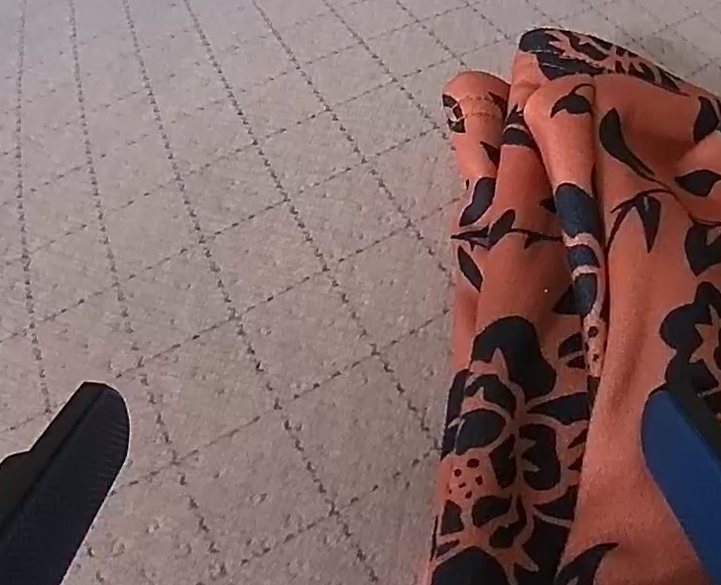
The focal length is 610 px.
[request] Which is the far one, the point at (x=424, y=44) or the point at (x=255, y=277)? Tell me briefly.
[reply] The point at (x=424, y=44), it's more distant.
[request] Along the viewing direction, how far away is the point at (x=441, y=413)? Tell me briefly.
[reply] Somewhere near 17.0 cm.
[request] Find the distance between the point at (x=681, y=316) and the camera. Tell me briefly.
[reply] Roughly 11.8 cm.
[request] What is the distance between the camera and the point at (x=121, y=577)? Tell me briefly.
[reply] 14.3 cm.
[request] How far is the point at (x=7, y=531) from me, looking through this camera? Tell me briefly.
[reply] Approximately 6.8 cm.
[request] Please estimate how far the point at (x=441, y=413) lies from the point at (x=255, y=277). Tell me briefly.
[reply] Roughly 7.5 cm.
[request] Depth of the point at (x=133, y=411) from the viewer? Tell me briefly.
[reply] 17.2 cm from the camera.
